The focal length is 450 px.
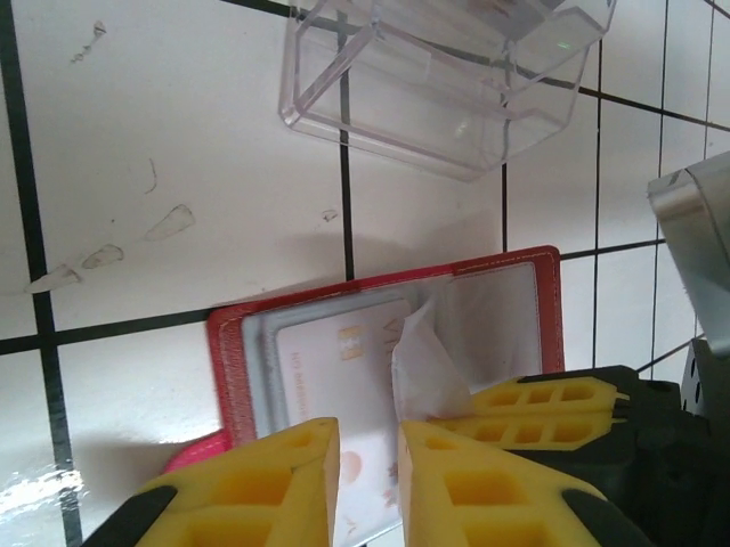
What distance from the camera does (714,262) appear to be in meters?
0.093

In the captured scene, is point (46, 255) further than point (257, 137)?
No

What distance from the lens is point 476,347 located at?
0.698ft

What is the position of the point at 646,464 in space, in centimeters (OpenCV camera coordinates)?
(7.0, 4.6, 11.0)

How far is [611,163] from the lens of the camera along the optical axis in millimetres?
300

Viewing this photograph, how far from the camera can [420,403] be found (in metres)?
0.154

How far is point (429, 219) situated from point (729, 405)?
0.402 ft

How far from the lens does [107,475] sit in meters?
0.131

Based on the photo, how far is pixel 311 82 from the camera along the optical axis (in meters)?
0.161

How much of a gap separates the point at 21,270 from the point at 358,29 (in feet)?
0.452

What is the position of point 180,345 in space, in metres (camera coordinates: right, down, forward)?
(-0.057, 0.022, 0.141)

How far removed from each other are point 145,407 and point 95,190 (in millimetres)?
65

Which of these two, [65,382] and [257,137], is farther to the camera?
[257,137]

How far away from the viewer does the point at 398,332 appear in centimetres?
17.7

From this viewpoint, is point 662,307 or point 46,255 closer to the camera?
point 46,255

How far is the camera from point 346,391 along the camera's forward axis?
0.542ft

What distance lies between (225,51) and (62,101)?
5.0 centimetres

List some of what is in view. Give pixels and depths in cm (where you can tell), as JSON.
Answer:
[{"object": "card holder", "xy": [228, 365], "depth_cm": 14.8}, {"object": "whitish credit card", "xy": [342, 365], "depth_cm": 16.4}, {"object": "clear plastic box", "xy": [445, 80]}]
